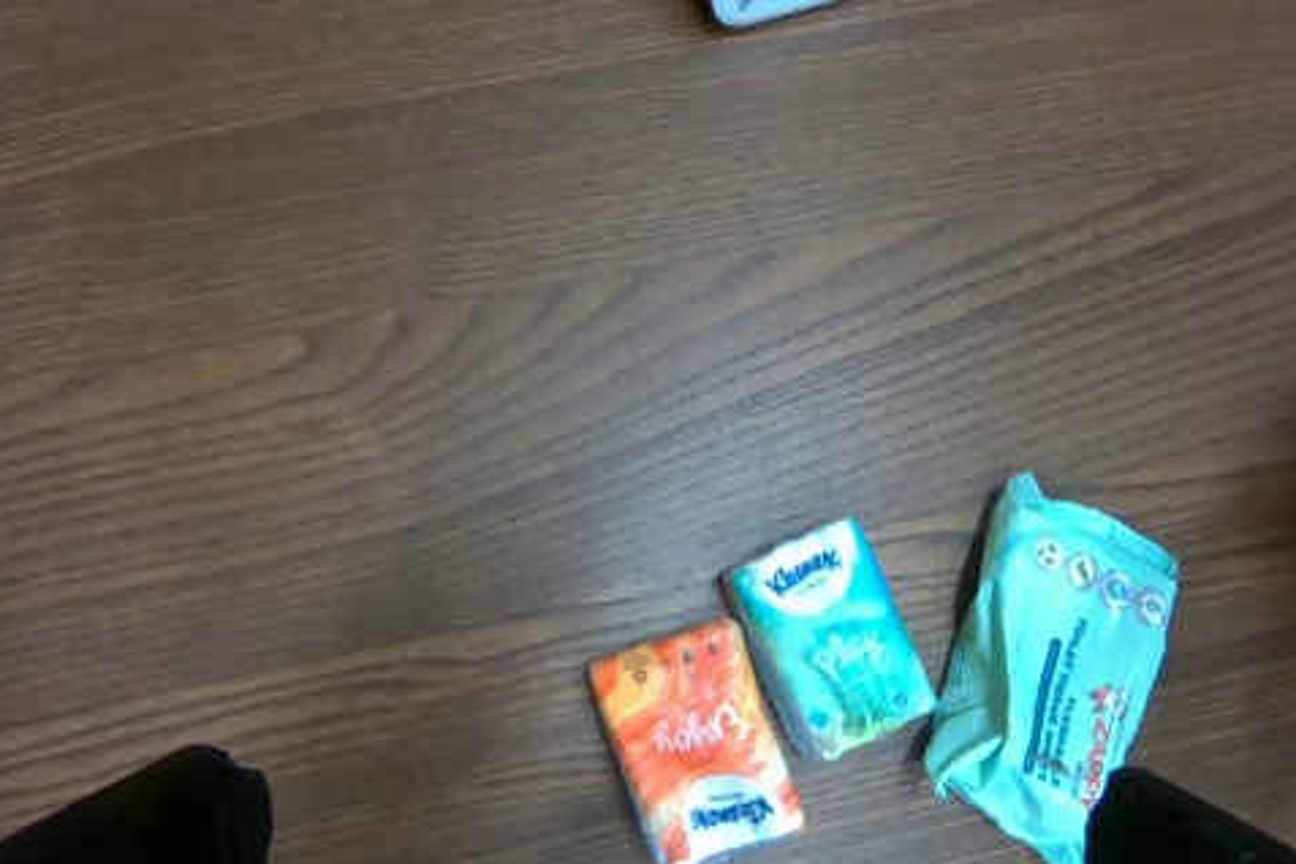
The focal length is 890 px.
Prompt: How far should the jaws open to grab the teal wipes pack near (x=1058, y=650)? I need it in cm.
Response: Around 7.0 centimetres.

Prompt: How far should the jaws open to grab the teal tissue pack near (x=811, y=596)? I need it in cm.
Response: Around 5.0 centimetres.

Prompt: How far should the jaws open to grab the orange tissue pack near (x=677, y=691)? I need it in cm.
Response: Around 5.1 centimetres.

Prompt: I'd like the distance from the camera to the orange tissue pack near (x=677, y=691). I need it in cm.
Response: Around 29.3 centimetres.

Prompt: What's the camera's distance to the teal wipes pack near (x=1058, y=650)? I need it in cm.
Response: Around 31.4 centimetres.

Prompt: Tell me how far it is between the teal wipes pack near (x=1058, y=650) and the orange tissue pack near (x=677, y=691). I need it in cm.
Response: Around 13.8 centimetres.

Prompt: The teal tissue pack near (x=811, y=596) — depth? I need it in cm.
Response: Around 30.3 centimetres.

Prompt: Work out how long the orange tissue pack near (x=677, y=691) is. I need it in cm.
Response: Around 7.4 centimetres.

